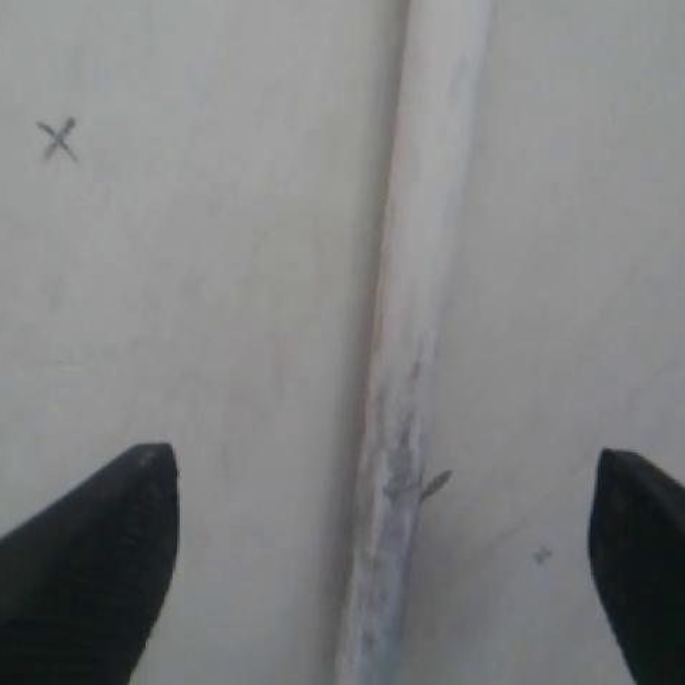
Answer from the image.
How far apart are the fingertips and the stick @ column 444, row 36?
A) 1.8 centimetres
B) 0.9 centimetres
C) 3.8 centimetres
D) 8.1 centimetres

D

